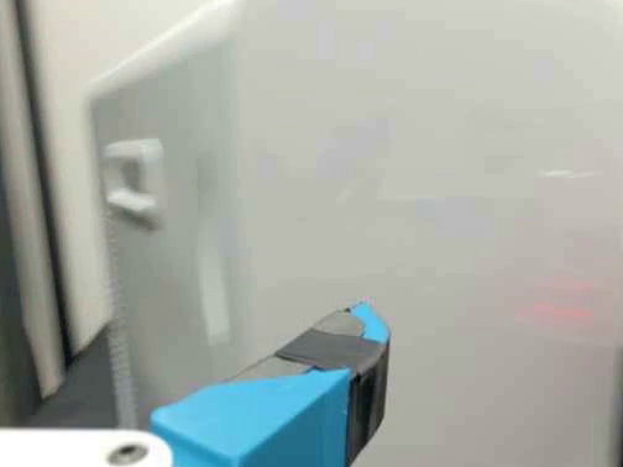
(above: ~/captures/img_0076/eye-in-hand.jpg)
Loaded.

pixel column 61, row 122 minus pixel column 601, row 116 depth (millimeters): 998
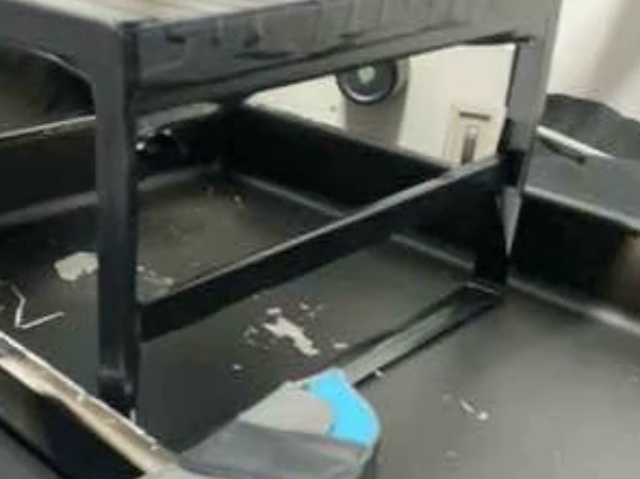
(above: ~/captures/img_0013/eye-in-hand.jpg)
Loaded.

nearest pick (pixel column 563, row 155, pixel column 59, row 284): pixel column 59, row 284
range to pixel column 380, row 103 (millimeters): 634
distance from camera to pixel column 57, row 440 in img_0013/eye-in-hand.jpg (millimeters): 306
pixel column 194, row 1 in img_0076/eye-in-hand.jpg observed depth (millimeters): 1180
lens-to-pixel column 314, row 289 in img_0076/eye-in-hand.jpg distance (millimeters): 226
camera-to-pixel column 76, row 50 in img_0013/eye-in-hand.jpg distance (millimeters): 251
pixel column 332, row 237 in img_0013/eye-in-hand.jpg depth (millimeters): 349
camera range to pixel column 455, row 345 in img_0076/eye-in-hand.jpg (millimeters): 263
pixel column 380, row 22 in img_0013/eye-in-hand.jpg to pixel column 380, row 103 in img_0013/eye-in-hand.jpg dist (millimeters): 313
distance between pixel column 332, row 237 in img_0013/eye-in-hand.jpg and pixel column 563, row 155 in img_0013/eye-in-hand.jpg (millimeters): 391
